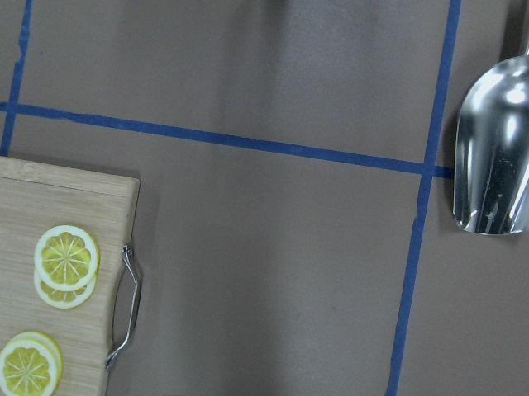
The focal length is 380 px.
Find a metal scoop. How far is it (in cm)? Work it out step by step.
Location: (496, 157)
Opposite edges: (490, 68), (490, 234)
Apparent size = 234 - 68 = 166 px
Actual size ~ 13.8 cm
Distance = focal length * actual size / apparent size = 380 * 13.8 / 166 = 31.6 cm
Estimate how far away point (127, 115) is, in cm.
36.1
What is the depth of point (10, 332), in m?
0.349
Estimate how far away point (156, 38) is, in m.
0.360
